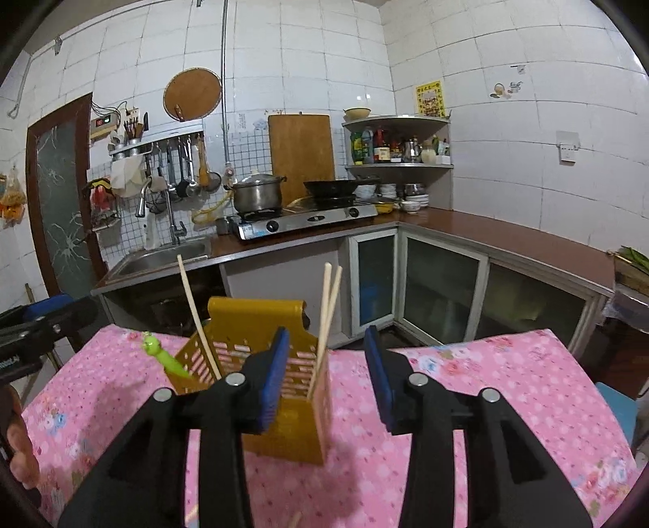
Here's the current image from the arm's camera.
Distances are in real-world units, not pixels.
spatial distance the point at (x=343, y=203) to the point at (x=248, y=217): 0.50 metres
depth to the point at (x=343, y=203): 1.29 metres
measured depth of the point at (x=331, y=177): 1.62 metres
